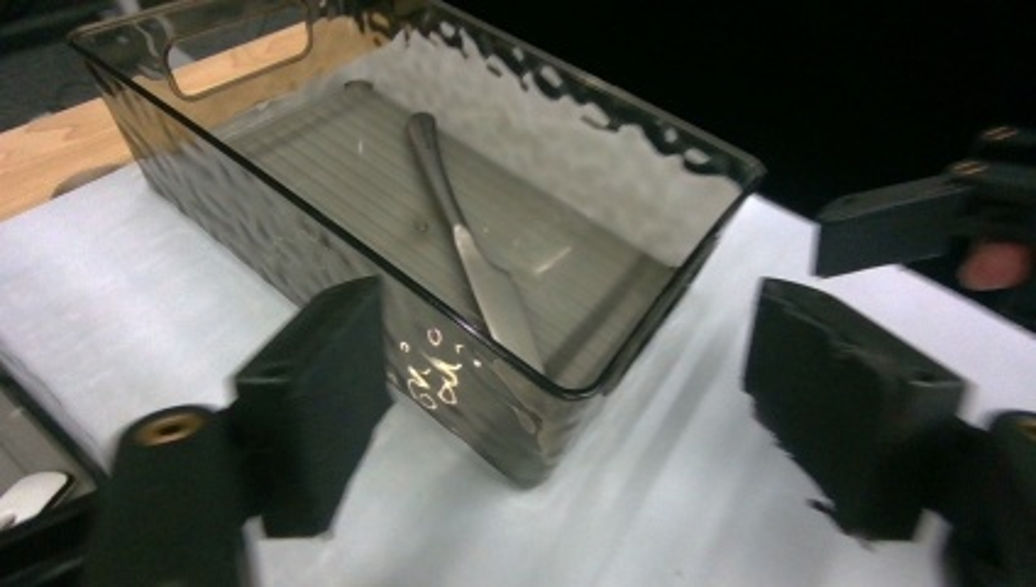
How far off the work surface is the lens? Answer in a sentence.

The camera is 20.5 centimeters above the work surface.

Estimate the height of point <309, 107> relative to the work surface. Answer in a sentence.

Relative to the work surface, the height of point <309, 107> is 0.0 centimeters.

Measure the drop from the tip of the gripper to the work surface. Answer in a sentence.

The fingertips are 11.4 centimeters off the work surface.

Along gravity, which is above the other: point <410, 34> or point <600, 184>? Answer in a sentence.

Of point <410, 34> and point <600, 184>, point <410, 34> is higher.

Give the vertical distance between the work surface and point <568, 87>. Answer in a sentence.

Point <568, 87> is 6.7 centimeters above the work surface.

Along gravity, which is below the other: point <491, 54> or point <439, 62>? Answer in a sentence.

Of point <491, 54> and point <439, 62>, point <439, 62> is lower.

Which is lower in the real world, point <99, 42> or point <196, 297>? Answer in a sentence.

The one that's lower is point <196, 297>.

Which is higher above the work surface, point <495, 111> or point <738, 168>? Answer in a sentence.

Of point <495, 111> and point <738, 168>, point <738, 168> is higher.

